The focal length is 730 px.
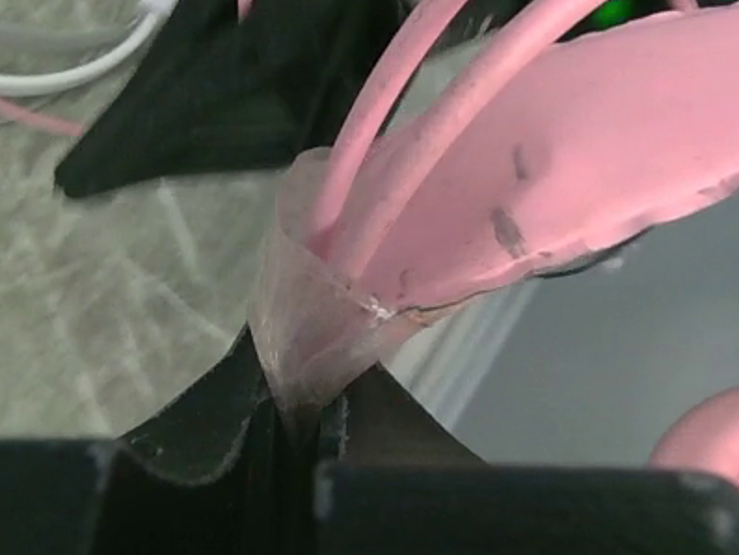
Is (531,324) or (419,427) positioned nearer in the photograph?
(419,427)

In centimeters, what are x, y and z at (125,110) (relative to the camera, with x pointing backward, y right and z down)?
(-21.6, -7.4, -5.1)

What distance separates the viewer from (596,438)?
1.996ft

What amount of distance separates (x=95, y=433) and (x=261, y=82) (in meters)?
0.251

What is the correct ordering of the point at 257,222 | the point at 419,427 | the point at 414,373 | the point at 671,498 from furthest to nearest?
the point at 414,373, the point at 257,222, the point at 419,427, the point at 671,498

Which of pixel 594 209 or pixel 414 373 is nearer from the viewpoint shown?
pixel 594 209

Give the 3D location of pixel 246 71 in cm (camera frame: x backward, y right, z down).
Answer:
(-20.2, -3.5, -5.8)

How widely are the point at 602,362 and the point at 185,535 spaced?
2.003 ft

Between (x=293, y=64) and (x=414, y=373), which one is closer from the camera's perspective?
(x=293, y=64)

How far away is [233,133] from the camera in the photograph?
0.233m

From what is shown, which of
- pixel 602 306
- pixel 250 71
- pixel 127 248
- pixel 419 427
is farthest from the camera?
pixel 602 306

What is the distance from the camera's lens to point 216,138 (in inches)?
9.13

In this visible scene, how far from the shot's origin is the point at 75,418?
0.378m

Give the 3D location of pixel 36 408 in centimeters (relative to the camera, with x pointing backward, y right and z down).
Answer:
(-36.7, -16.9, 6.6)

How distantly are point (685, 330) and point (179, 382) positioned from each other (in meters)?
0.483

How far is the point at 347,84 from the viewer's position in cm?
21.8

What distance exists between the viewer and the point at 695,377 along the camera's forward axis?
68.4 cm

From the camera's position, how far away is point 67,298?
0.378m

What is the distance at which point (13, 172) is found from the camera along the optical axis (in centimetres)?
36.4

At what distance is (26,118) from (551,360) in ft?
1.362

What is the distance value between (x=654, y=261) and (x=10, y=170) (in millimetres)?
540

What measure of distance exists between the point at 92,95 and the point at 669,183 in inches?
14.18

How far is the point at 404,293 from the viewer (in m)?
0.095
